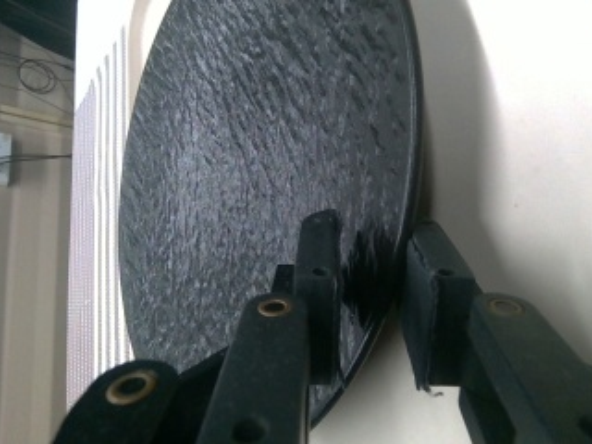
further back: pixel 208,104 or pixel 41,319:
pixel 41,319
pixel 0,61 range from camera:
1422mm
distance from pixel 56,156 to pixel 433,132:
1610mm
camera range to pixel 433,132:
94mm
